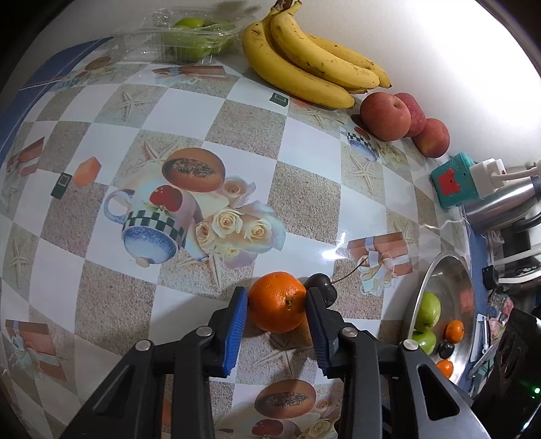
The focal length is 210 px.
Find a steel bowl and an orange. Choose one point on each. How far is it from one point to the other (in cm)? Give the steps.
Steel bowl: pixel (448, 279), depth ≈ 22.6 cm
Orange: pixel (277, 296), depth ≈ 11.9 cm
Offset across the image ≈ 26.1 cm
Depth offset = 22.6 - 11.9 = 10.7 cm
Straight-line distance = √(offset across the image² + depth offset²) = √(26.1² + 10.7²) = 28.2 cm
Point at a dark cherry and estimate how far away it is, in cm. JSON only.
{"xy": [320, 281], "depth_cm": 14.5}
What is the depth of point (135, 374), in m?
0.048
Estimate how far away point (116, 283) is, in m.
0.115
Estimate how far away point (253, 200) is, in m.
0.162
